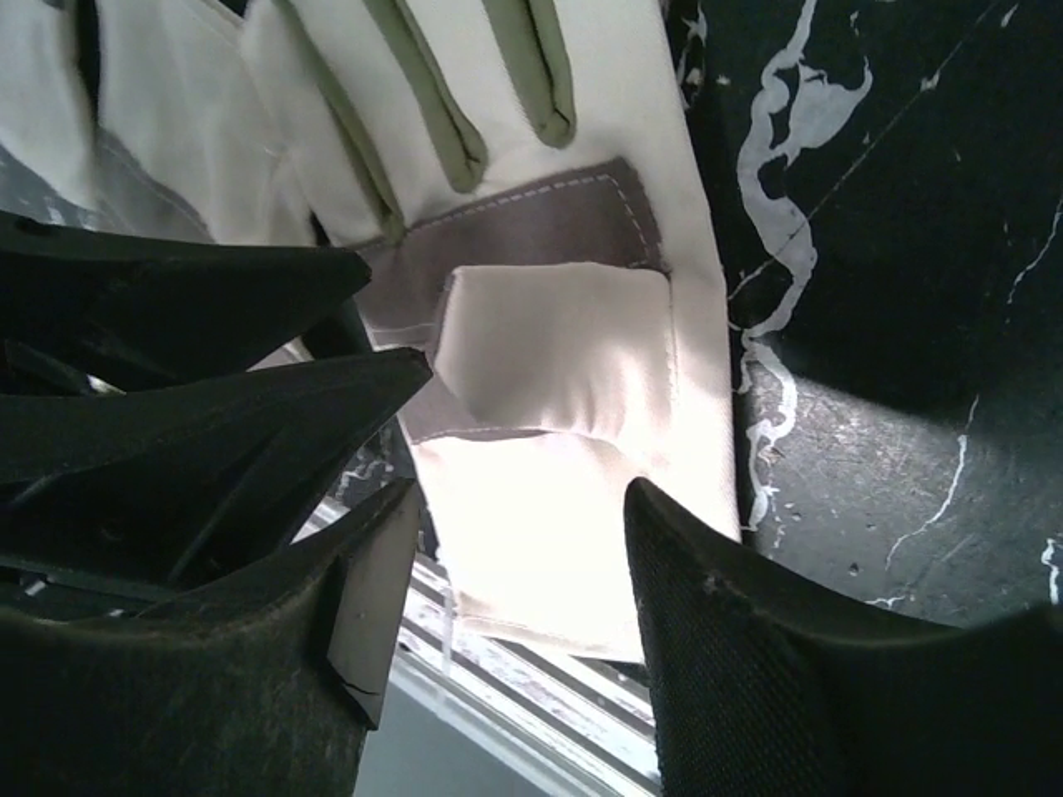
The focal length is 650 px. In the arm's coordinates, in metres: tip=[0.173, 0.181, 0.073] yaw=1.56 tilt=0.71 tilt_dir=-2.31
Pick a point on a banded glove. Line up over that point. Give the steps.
Banded glove: pixel (495, 148)
Where the gripper would land: (586, 439)
Offset right in the image ≈ -0.043 m
Offset up in the image ≈ 0.071 m
Image right, in the arm's axes = (cos(yaw), sin(yaw)) = (cos(1.56), sin(1.56)) = (0.011, 1.000)
Image up, in the arm's axes = (-sin(yaw), cos(yaw)) = (-1.000, 0.011)
Move = offset right · image right + offset up · image up = -0.043 · (0.011, 1.000) + 0.071 · (-1.000, 0.011) = (-0.071, -0.042) m
Target = tip + move = (0.173, 0.181) + (-0.071, -0.042) = (0.102, 0.139) m
Distance to move = √((-0.071)² + (-0.042)²) = 0.082 m
Lined up before moving (within 0.02 m)? 0.082 ≥ 0.02, so no
